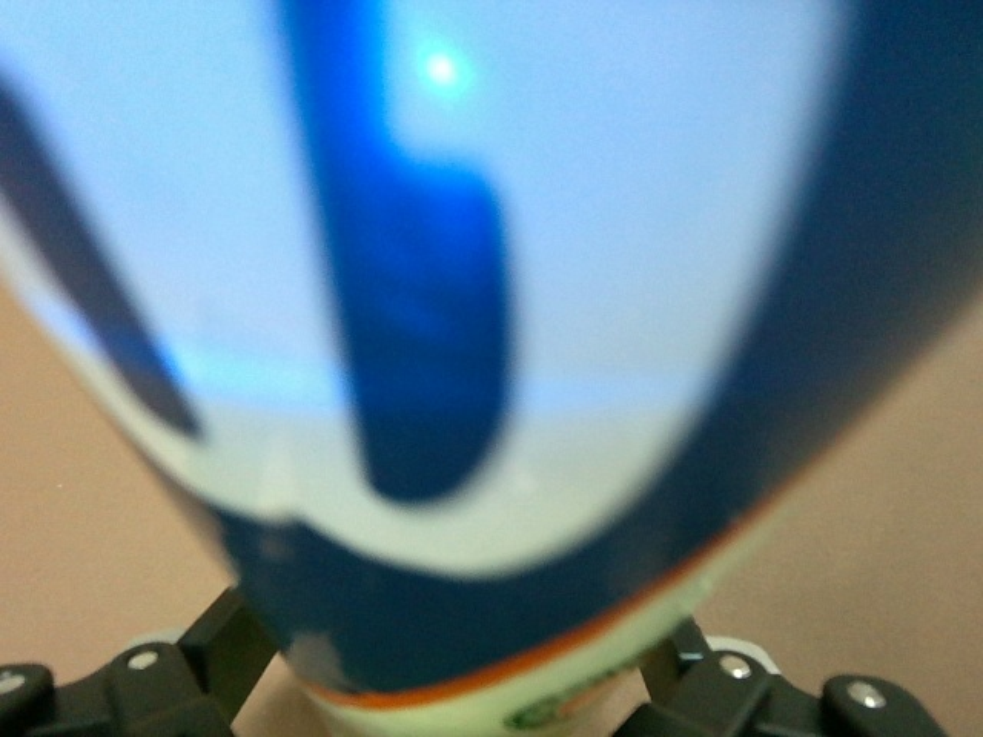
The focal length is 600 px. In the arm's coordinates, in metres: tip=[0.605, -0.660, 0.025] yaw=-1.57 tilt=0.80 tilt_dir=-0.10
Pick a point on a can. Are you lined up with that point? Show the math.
Can: at (460, 384)
Going straight down, the gripper lands at: (458, 600)
Error right in the image ≈ -0.003 m
Error up in the image ≈ 0.030 m
Image right, in the arm's axes = (cos(yaw), sin(yaw)) = (cos(-1.57), sin(-1.57)) = (0.001, -1.000)
Image up, in the arm's axes = (-sin(yaw), cos(yaw)) = (1.000, 0.001)
Move = error right × image right + error up × image up = -0.003 × (0.001, -1.000) + 0.030 × (1.000, 0.001) = (0.030, 0.003) m
Goal = tip + move = (0.605, -0.660) + (0.030, 0.003) = (0.635, -0.657) m
Length of the move = √(0.030² + 0.003²) = 0.030 m
Lined up (within 0.02 m)? 0.030 ≥ 0.02, so no
